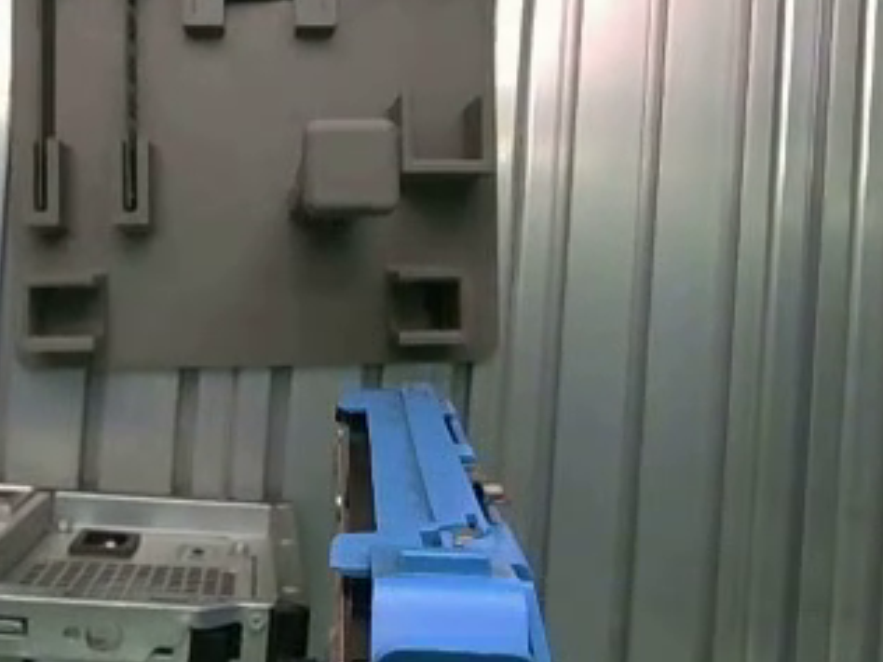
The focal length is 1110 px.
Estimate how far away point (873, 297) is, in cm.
50.9
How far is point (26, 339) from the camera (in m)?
0.430
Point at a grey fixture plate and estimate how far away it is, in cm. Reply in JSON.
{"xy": [350, 62], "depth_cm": 48.1}
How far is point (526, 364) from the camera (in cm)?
49.4
